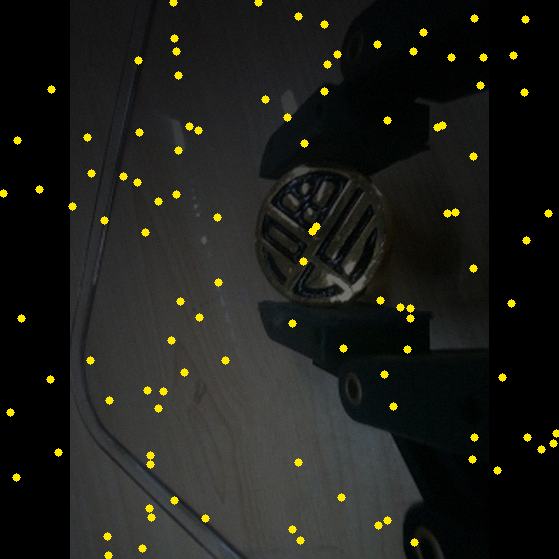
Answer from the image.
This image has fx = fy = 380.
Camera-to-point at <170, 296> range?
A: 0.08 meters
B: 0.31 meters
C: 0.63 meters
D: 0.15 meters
D
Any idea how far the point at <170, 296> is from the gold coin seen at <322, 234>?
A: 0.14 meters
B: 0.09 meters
B
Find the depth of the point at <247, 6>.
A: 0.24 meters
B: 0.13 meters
B
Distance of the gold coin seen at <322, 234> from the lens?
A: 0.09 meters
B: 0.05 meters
A
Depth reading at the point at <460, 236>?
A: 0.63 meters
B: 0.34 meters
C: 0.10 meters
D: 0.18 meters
C
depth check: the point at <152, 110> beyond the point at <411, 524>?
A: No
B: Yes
B
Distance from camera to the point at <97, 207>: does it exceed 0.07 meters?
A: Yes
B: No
A
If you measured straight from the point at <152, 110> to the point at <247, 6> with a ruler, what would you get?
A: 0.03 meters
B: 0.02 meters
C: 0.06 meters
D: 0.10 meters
C
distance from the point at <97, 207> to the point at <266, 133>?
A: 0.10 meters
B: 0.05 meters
A
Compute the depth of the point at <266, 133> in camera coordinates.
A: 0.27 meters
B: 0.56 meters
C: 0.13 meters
C
